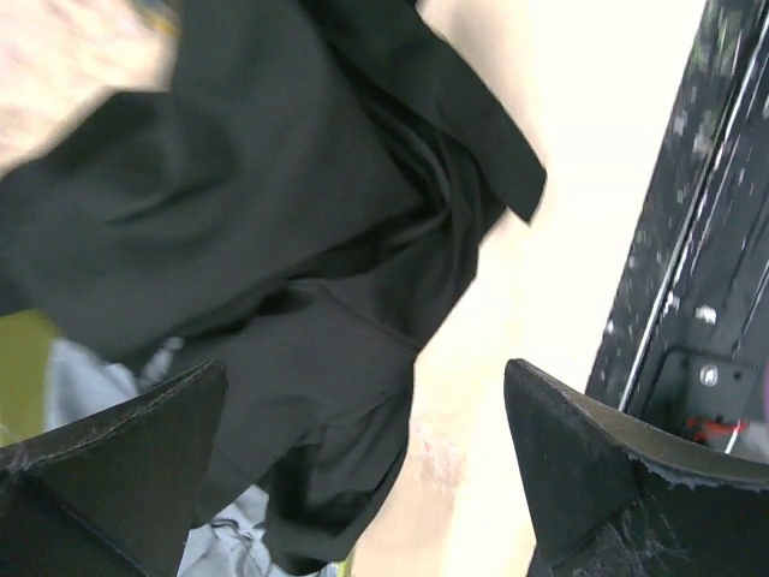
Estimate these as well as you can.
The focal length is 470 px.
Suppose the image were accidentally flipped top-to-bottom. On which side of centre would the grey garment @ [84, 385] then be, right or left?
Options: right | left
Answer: left
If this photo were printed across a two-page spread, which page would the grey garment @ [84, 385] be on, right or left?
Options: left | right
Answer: left
